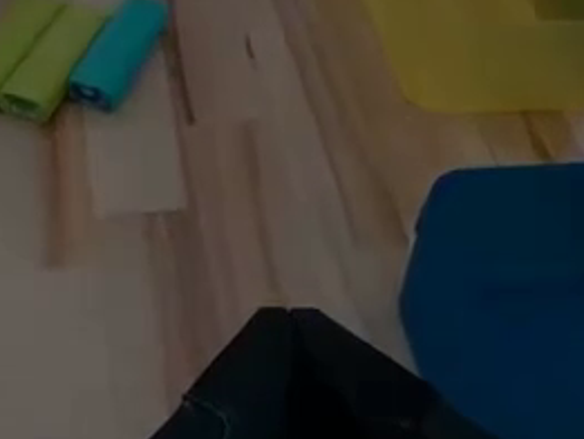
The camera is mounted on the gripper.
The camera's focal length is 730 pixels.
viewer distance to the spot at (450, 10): 13.3 in
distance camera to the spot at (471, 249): 12.0 in
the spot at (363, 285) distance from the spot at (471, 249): 1.8 in
